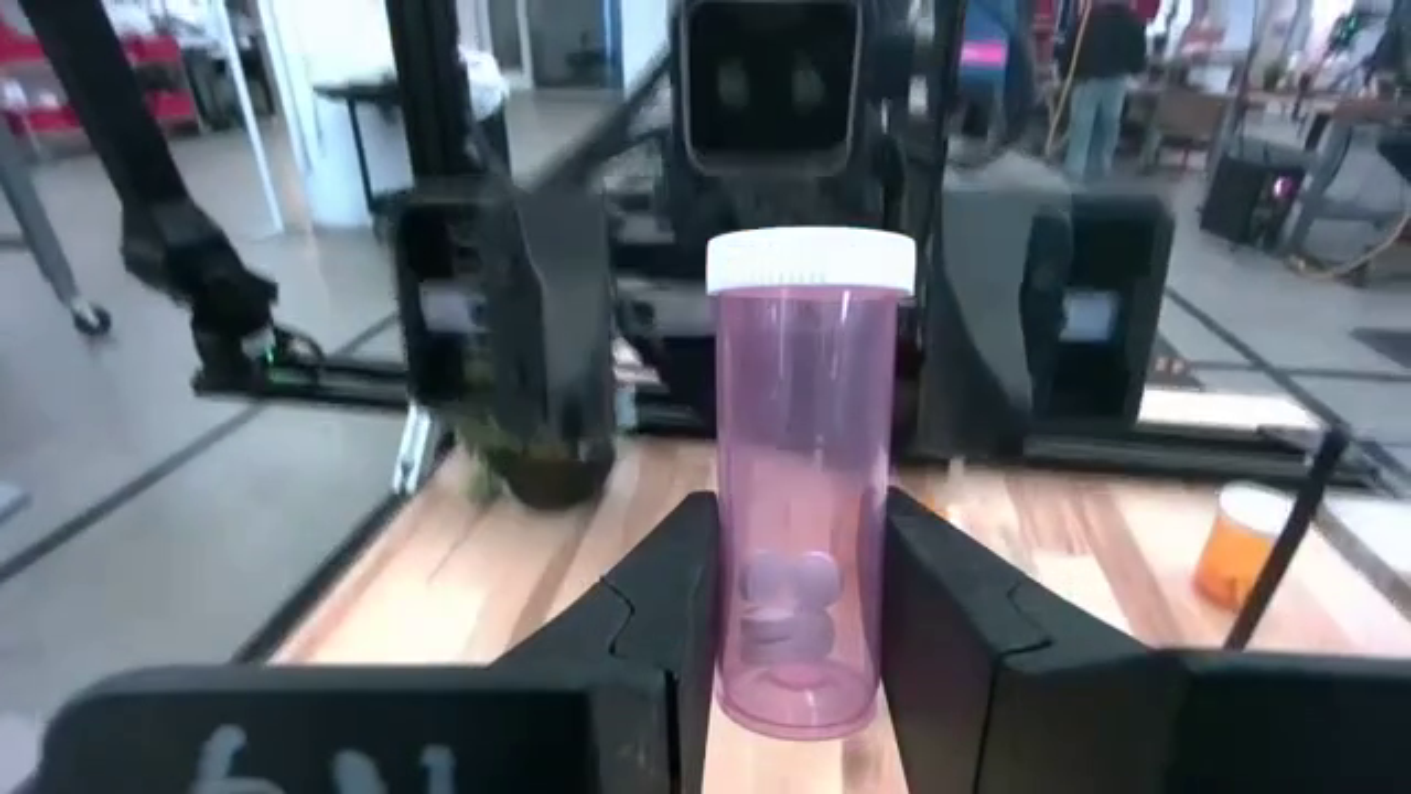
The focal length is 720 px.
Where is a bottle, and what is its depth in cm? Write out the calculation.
Position in the image: (805, 497)
Opposite edges: (811, 285), (811, 739)
Size in the image = 739 - 285 = 454 px
Physical size ≈ 5.8 cm
Distance from the camera = focal length × physical size / size in the image = 720 × 5.8 / 454 = 9.2 cm
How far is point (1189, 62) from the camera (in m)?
4.20
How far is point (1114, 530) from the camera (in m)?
0.52
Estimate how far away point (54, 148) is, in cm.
380.4
